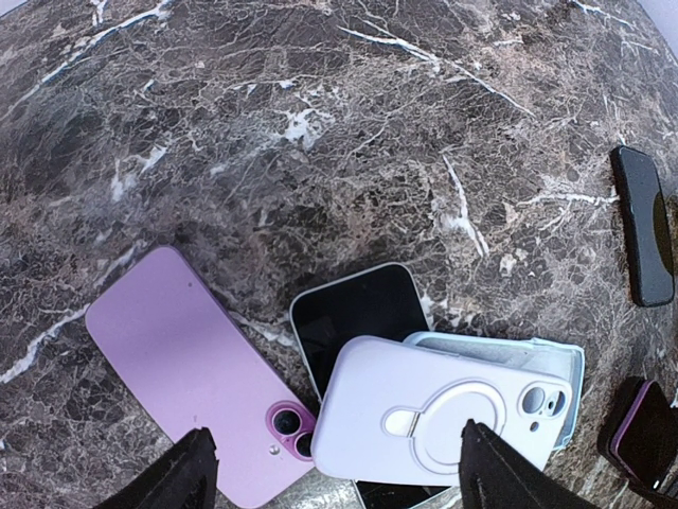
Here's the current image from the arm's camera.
The distance between the lens and point <235, 113> is 8.2 in.
The estimated depth of point <491, 279> from the camera is 8.6 in.
Comparing point <613, 189> with point <190, 443>, the object at greater depth is point <613, 189>.
The camera is separated from point <510, 205> by 9.1 in.
distance from point <491, 279> to point <614, 314> is roughly 5.4 in
Point <635, 308> is at a depth of 9.5 in.
Point <614, 314> has a depth from the camera of 9.3 in.
Straight-line distance, point <635, 308> to point <613, 189>: 4.3 in.
